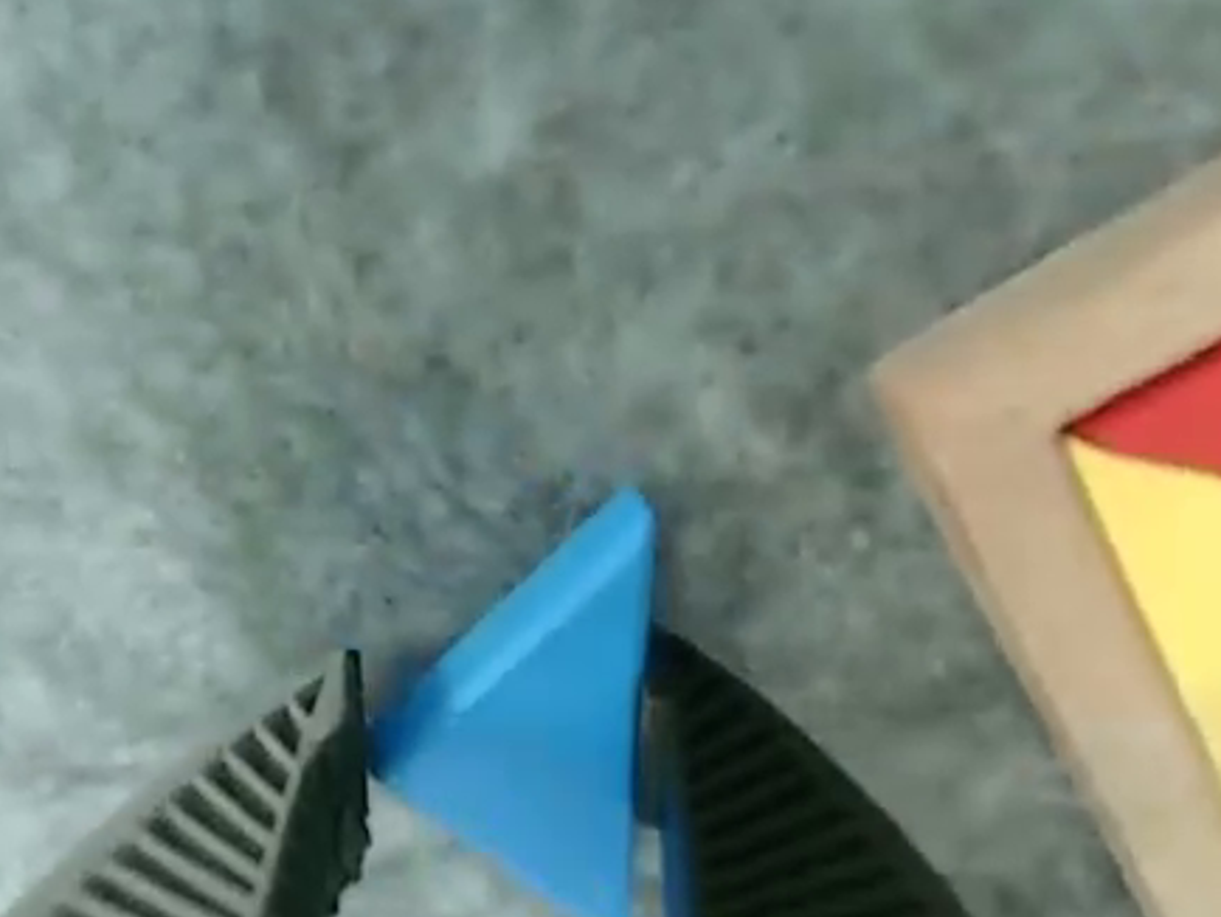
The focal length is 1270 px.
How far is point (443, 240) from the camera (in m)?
0.10
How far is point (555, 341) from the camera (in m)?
0.11
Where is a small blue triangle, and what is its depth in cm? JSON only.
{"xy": [513, 735], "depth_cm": 11.5}
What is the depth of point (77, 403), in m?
0.11
